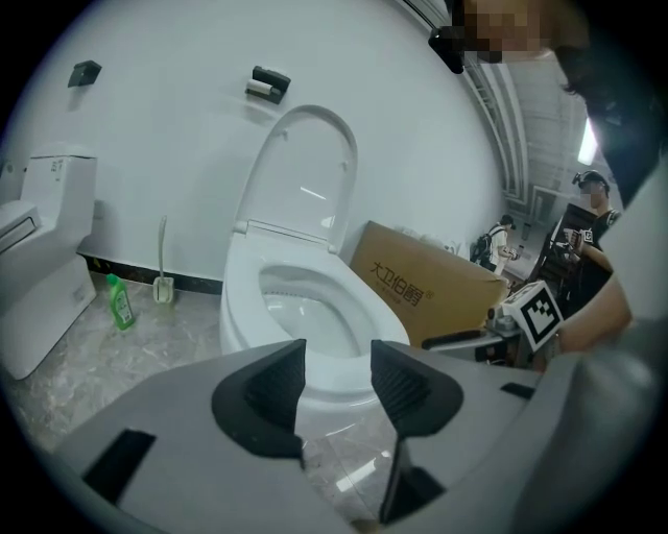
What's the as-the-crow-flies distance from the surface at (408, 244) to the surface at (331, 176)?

about 45.7 cm

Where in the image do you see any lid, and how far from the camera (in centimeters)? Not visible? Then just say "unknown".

(303, 172), 50.9 cm

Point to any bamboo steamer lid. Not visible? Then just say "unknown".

unknown

